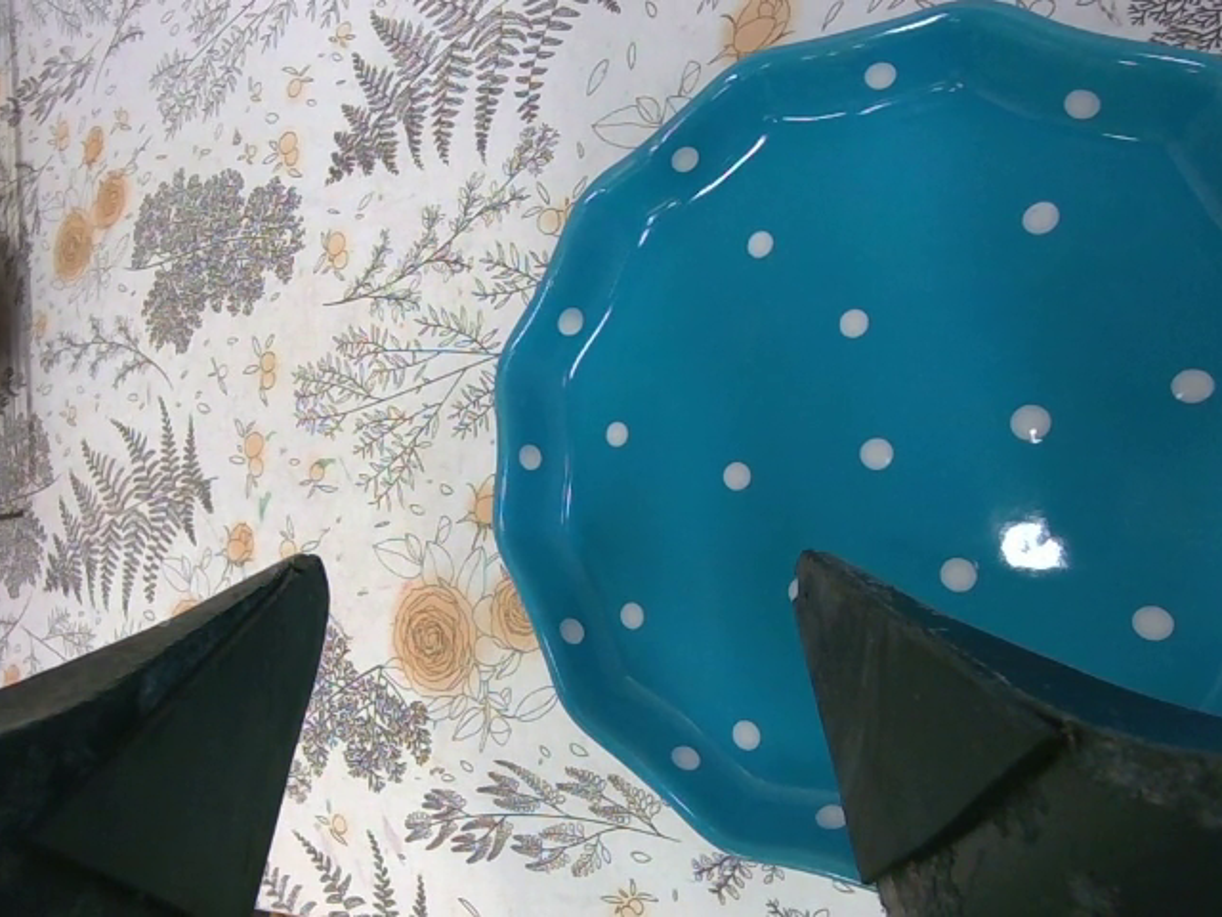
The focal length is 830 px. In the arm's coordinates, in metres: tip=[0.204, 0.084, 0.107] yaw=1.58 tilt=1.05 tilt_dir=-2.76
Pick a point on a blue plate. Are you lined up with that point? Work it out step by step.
Blue plate: pixel (940, 333)
Going straight down, the gripper lands at: (725, 552)
Gap right in the image: about 0.053 m
Gap up in the image: about 0.051 m
Image right, in the arm's axes = (cos(yaw), sin(yaw)) = (cos(1.58), sin(1.58)) = (-0.009, 1.000)
Image up, in the arm's axes = (-sin(yaw), cos(yaw)) = (-1.000, -0.009)
Move = gap right * image right + gap up * image up = 0.053 * (-0.009, 1.000) + 0.051 * (-1.000, -0.009) = (-0.051, 0.053) m
Target = tip + move = (0.204, 0.084) + (-0.051, 0.053) = (0.153, 0.137) m
Distance to move = sqrt((-0.051)^2 + 0.053^2) = 0.074 m
Lined up (within 0.02 m)? 0.074 >= 0.02, so no
